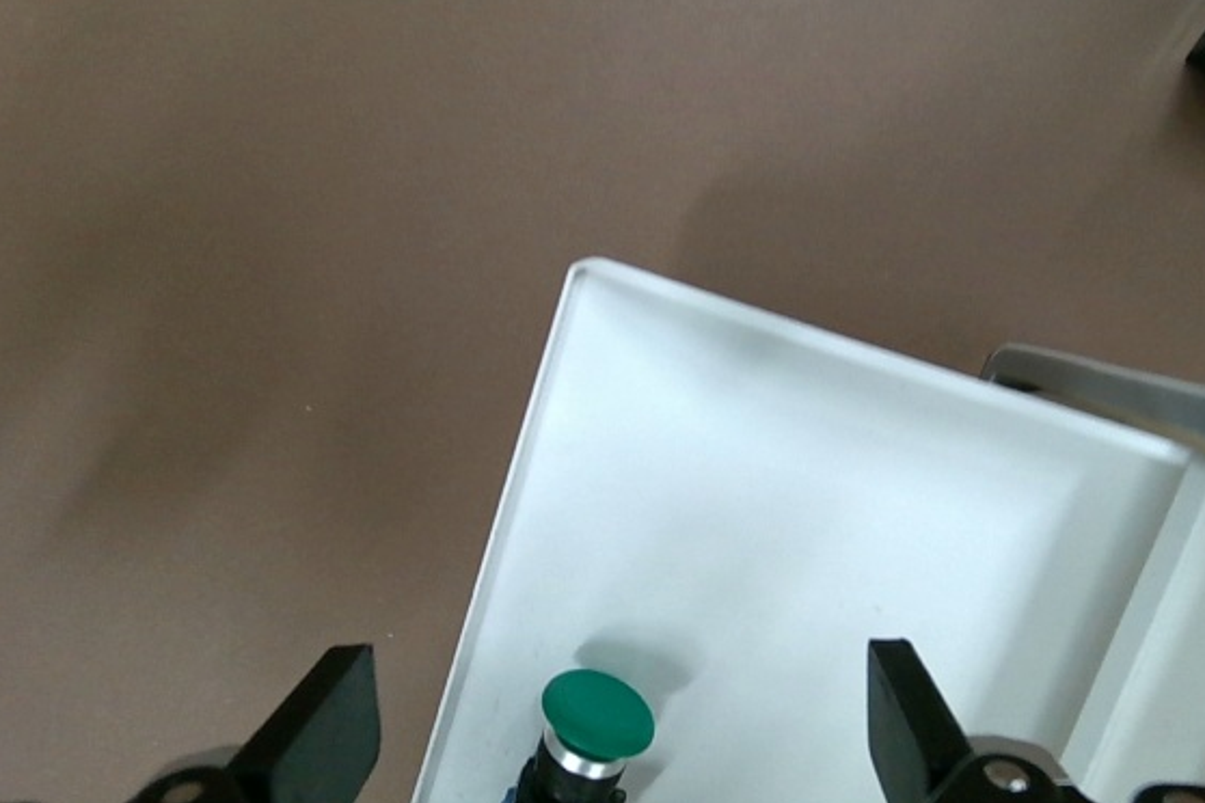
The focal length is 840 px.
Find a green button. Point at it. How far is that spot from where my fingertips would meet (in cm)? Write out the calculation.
Where the fingertips would meet: pixel (621, 657), depth ≈ 16.4 cm
Green button: pixel (597, 715), depth ≈ 26.7 cm
Forward = object depth - fingertip depth = 26.7 - 16.4 = 10.3 cm
Right of the fingertips ≈ -1.5 cm
Down from the fingertips ≈ 5.7 cm
Distance = √(forward² + right² + down²) = √(10.3² + (-1.5)² + 5.7²) = 11.9 cm
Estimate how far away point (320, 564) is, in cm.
37.8
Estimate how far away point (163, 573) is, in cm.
38.1
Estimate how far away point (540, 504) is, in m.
0.28
